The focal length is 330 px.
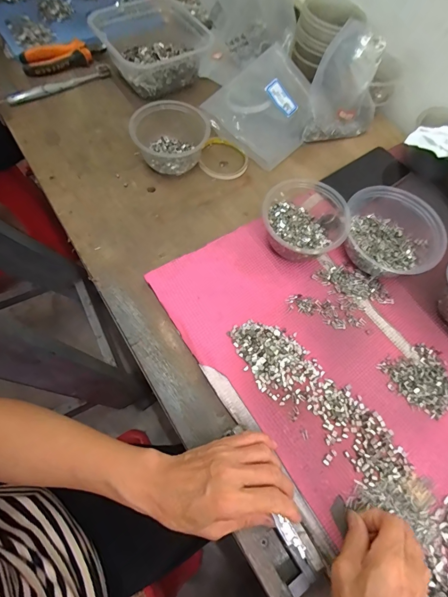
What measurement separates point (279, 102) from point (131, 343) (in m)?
0.48

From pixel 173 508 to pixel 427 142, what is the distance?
0.58m

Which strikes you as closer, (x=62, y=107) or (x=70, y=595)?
(x=70, y=595)

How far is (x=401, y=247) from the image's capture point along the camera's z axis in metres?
0.47

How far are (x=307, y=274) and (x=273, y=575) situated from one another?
0.34m

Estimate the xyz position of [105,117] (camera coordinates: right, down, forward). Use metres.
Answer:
(-0.202, -0.310, 0.569)

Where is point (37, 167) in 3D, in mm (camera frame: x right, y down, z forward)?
(-282, -199, 510)

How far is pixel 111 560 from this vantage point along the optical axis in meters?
0.51

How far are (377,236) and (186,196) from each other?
0.29 meters

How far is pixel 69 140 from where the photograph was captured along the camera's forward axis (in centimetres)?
52.4

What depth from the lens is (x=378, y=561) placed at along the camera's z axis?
27.4 centimetres

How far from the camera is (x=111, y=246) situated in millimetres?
472

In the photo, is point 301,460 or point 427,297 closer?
point 301,460

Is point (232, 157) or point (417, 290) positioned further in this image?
point (232, 157)

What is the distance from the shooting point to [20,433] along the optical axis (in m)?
0.34

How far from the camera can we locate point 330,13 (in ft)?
1.91

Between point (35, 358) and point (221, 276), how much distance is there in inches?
16.20

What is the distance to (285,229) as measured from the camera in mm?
436

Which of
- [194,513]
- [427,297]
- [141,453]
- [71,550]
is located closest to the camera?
[194,513]

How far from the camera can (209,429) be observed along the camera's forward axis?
0.39 m

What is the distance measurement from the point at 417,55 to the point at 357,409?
1.924ft

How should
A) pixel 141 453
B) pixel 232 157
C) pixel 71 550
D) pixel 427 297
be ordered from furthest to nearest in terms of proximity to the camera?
pixel 232 157, pixel 427 297, pixel 71 550, pixel 141 453

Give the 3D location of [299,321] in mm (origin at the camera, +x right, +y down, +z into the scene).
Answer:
(99, 30, 434)
